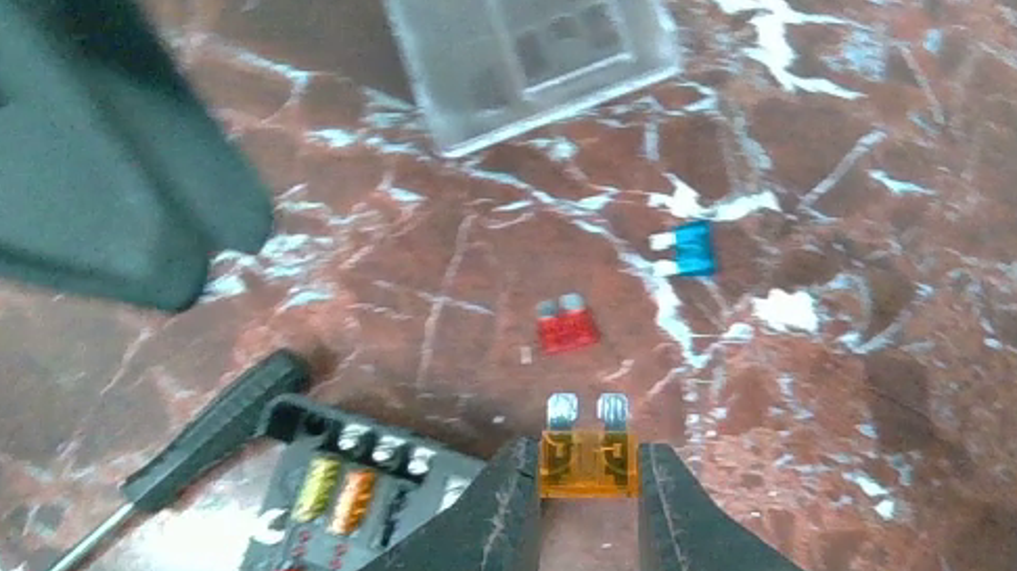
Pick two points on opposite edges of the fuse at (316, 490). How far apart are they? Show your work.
True size ≈ 2.0 cm
Endpoints: (306, 522), (328, 456)
Size in pixels = √((328 − 306)² + (522 − 456)²) = 70 px
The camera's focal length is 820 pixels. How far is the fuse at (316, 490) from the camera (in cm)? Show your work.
Distance = focal length × true size ÷ size in pixels = 820 × 2.0 ÷ 70 = 23.4 cm
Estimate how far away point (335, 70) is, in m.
0.303
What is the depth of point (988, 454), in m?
0.257
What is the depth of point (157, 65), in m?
0.173
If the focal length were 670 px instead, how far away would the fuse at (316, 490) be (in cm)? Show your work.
Distance = focal length × true size ÷ size in pixels = 670 × 2.0 ÷ 70 = 19.1 cm
